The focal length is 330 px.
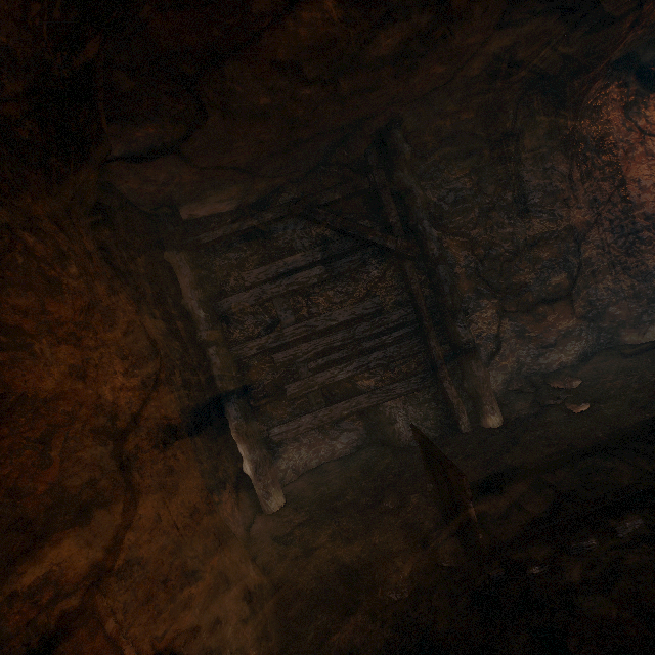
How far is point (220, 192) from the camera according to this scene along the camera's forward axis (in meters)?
4.78

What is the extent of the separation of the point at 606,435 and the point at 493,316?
281 cm

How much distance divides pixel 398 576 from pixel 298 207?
418cm

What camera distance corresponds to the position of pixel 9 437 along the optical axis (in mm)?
1564

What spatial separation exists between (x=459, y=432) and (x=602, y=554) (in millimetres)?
2563

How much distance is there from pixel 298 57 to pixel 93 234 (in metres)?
2.42

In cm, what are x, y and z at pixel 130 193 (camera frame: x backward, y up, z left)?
(-399, 163, 240)

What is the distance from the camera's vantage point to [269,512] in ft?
15.2

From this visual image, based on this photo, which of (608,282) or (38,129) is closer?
(38,129)

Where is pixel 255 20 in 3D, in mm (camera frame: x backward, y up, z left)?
(-2342, 2192, 516)

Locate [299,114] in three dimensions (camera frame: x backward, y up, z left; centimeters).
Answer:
(-351, 229, 30)

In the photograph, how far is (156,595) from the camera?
2.08 meters

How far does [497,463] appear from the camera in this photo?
142 inches

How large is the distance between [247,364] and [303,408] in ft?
4.10

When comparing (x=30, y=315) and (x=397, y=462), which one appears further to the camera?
(x=397, y=462)

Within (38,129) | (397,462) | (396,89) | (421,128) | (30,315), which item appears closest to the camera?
(30,315)

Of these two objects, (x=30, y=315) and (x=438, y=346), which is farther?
(x=438, y=346)

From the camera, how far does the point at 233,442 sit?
16.4 feet

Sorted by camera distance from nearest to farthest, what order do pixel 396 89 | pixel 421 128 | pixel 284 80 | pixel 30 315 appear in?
pixel 30 315
pixel 284 80
pixel 396 89
pixel 421 128

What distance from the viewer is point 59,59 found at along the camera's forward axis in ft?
6.70

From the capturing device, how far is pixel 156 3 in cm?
207

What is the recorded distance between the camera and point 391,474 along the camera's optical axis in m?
4.38

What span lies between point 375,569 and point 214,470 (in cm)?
235
